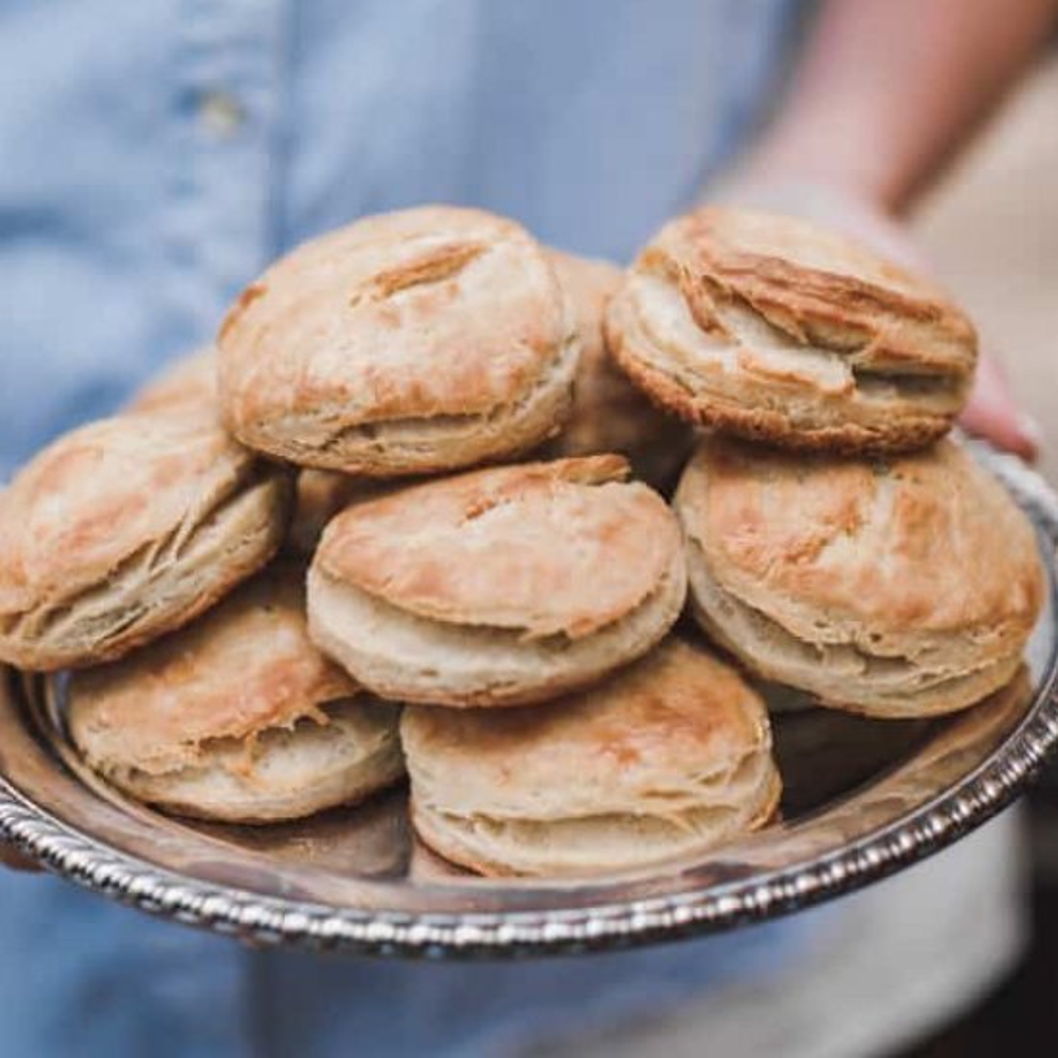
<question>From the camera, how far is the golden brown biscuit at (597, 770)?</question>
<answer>48.9 centimetres</answer>
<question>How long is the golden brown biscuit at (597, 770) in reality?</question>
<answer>6.7 centimetres</answer>
